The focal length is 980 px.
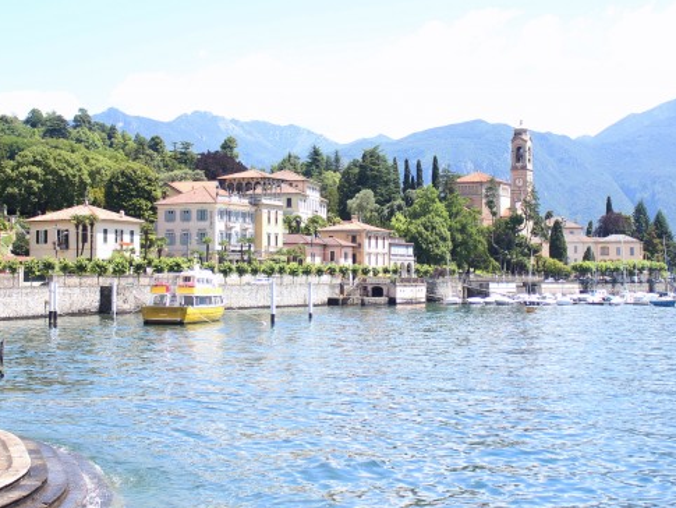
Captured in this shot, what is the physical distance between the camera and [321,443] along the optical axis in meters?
26.6

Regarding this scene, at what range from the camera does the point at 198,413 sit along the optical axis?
31.0m

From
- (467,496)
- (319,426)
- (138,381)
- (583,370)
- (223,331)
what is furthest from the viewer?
(223,331)

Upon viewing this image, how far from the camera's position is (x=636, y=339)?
67955 millimetres

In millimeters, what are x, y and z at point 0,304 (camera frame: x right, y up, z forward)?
(-23653, -3568, 68738)

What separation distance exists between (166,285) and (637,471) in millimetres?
54315

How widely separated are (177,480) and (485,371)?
2567 centimetres

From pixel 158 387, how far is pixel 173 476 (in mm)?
15440

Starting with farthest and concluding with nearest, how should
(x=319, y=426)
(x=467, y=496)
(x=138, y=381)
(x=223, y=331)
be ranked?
1. (x=223, y=331)
2. (x=138, y=381)
3. (x=319, y=426)
4. (x=467, y=496)

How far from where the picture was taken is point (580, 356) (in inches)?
2124

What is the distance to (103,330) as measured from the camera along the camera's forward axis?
64.8 meters

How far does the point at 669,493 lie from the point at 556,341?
43810mm

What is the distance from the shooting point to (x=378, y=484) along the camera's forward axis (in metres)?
21.9

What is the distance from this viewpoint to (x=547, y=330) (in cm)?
7678

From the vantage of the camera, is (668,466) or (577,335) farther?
(577,335)

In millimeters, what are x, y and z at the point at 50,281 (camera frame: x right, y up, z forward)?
(-21595, -2045, 73729)

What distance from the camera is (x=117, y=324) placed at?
7026 cm

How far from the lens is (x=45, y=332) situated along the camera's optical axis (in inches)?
2382

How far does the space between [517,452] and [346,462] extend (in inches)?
188

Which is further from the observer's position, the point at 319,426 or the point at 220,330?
the point at 220,330

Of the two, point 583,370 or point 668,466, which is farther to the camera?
point 583,370

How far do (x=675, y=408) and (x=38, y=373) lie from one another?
24373mm

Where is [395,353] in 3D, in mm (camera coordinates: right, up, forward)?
(3068, -5353, 53044)
